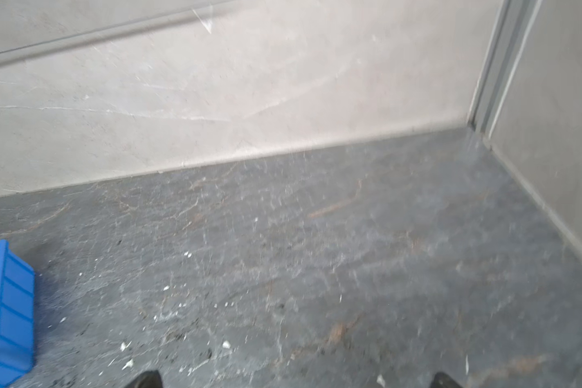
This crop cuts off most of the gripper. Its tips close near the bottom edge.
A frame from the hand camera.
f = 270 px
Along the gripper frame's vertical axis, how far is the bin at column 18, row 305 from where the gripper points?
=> Down: 154 mm.
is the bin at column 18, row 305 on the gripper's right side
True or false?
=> False.
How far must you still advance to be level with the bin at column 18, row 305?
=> 213 mm.
